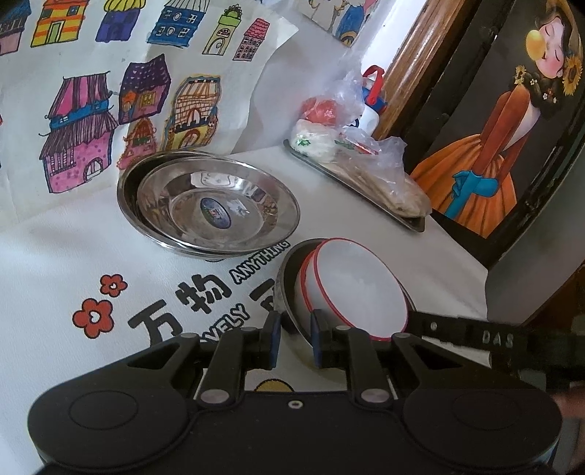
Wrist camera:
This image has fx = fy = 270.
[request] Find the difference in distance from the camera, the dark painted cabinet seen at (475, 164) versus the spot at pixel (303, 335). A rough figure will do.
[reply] 26 in
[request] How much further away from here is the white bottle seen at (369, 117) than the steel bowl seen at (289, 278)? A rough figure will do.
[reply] 13 in
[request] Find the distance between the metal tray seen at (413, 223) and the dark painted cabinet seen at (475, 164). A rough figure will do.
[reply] 25 in
